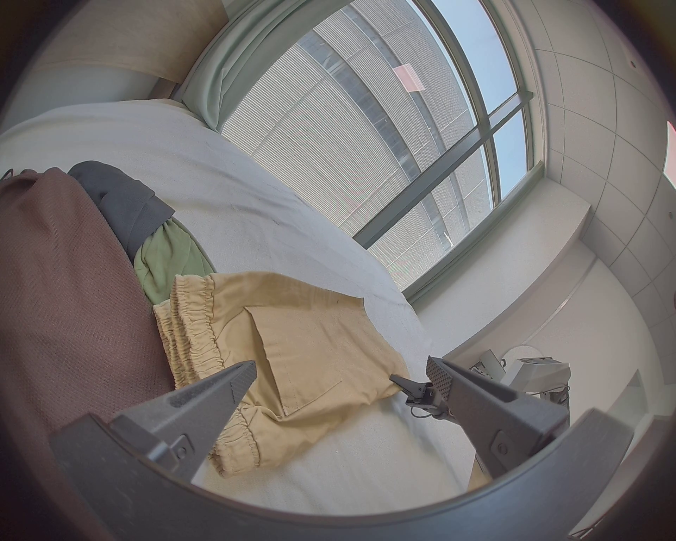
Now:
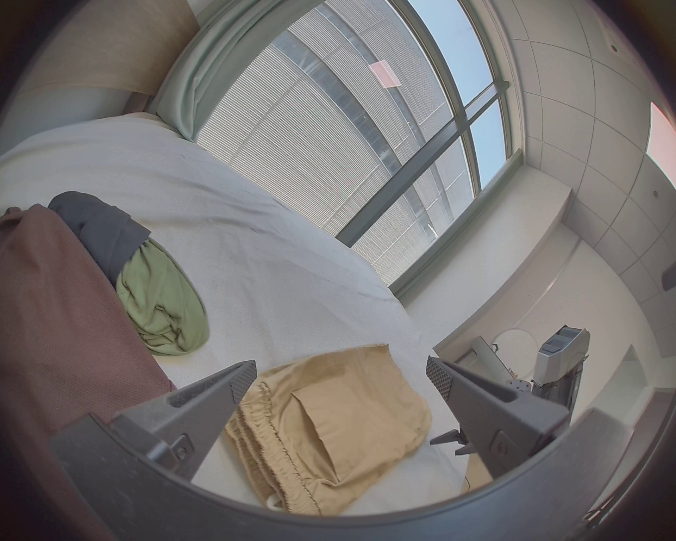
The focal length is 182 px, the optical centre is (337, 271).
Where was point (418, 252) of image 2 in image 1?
[432, 259]
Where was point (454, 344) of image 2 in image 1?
[464, 355]
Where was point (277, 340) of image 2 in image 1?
hidden
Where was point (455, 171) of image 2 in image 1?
[474, 180]
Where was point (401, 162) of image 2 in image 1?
[421, 168]
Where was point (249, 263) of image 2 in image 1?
[270, 254]
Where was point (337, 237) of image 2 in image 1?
[354, 238]
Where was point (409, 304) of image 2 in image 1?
[421, 311]
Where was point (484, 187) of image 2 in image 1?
[503, 198]
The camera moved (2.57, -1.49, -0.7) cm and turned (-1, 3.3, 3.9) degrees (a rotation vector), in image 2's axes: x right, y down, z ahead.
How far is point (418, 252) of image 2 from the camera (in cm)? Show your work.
In image 1: (432, 259)
Lens distortion: too large to triangulate
Depth by eye ≈ 207.3 cm
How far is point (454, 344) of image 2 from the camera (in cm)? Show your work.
In image 1: (464, 355)
Lens distortion: too large to triangulate
Depth by eye ≈ 217.0 cm
